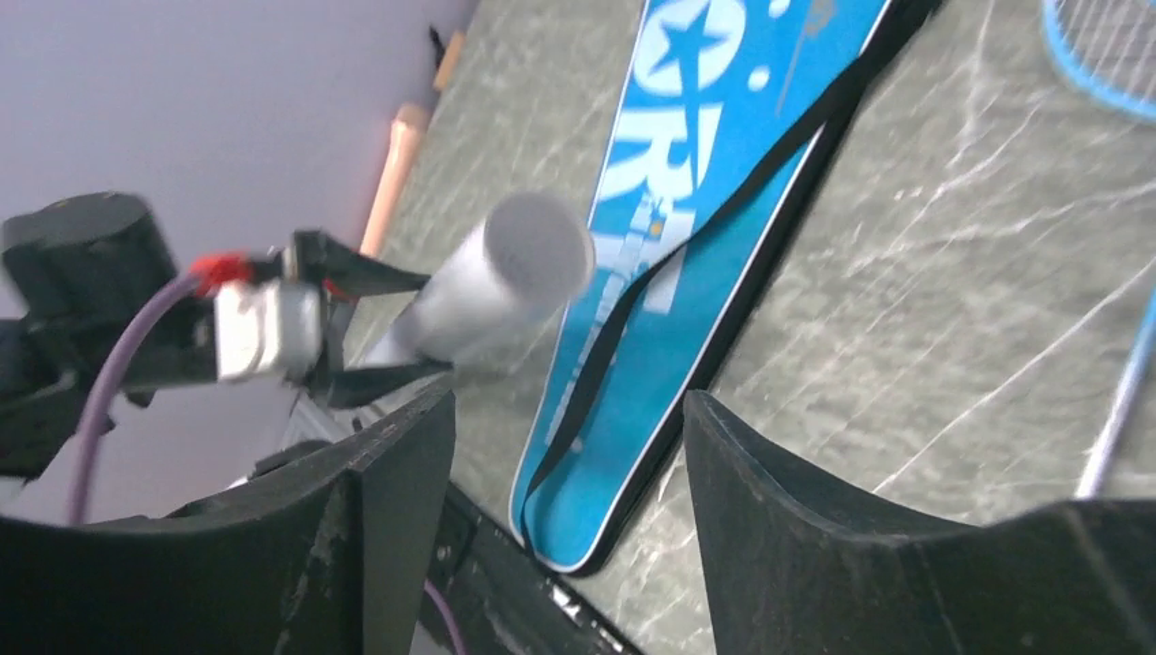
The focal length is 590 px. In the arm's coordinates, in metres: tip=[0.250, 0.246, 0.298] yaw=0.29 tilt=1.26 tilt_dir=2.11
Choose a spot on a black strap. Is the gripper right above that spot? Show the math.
Black strap: pixel (592, 375)
Where the gripper would land: (866, 464)
Offset right in the picture ≈ -0.193 m
Offset up in the picture ≈ 0.077 m
Picture right, in the arm's axes = (cos(yaw), sin(yaw)) = (cos(0.29), sin(0.29)) = (0.958, 0.286)
Picture up, in the arm's axes = (-sin(yaw), cos(yaw)) = (-0.286, 0.958)
Move = offset right × picture right + offset up × picture up = -0.193 × (0.958, 0.286) + 0.077 × (-0.286, 0.958) = (-0.207, 0.019) m
Target = tip + move = (0.250, 0.246) + (-0.207, 0.019) = (0.043, 0.265) m
Length of the move = √((-0.207)² + 0.019²) = 0.208 m
Lined up (within 0.02 m)? 0.208 ≥ 0.02, so no
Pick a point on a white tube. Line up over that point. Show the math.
White tube: pixel (515, 272)
Where the gripper would land: (866, 464)
Offset right in the picture ≈ -0.125 m
Offset up in the picture ≈ 0.100 m
Picture right, in the arm's axes = (cos(yaw), sin(yaw)) = (cos(0.29), sin(0.29)) = (0.958, 0.286)
Picture up, in the arm's axes = (-sin(yaw), cos(yaw)) = (-0.286, 0.958)
Move = offset right × picture right + offset up × picture up = -0.125 × (0.958, 0.286) + 0.100 × (-0.286, 0.958) = (-0.148, 0.060) m
Target = tip + move = (0.250, 0.246) + (-0.148, 0.060) = (0.102, 0.306) m
Length of the move = √((-0.148)² + 0.060²) = 0.160 m
Lined up before the move (within 0.02 m)? 0.160 ≥ 0.02, so no
